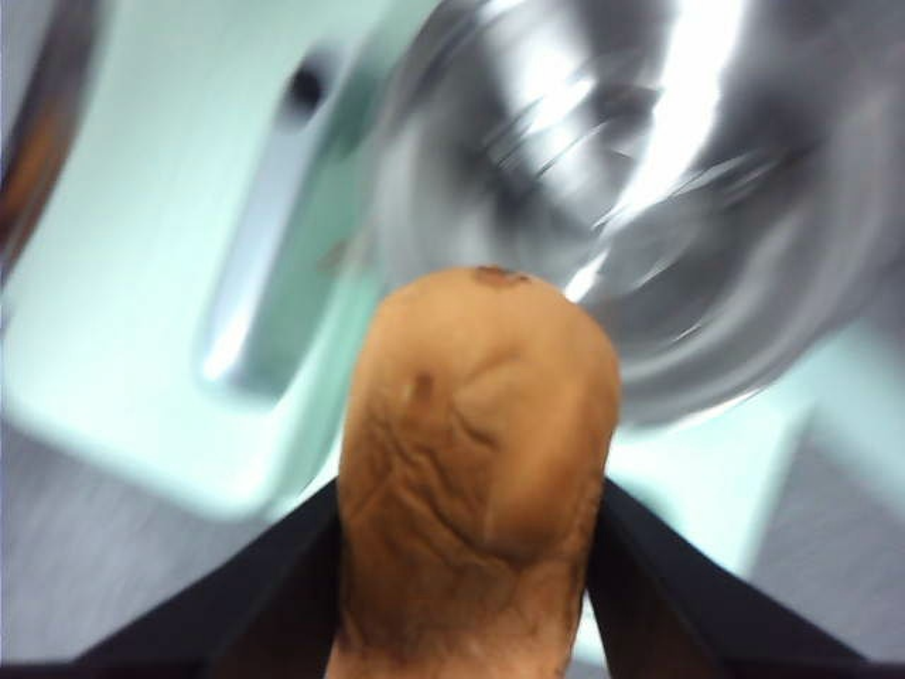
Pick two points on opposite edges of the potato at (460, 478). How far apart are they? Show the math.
Real size ≈ 4.0 cm
Edge pixels: (339, 464), (600, 496)
Apparent size = √((600 - 339)² + (496 - 464)²) = 263 px
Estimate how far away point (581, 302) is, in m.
0.221
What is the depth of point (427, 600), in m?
0.089
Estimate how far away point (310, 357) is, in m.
0.267
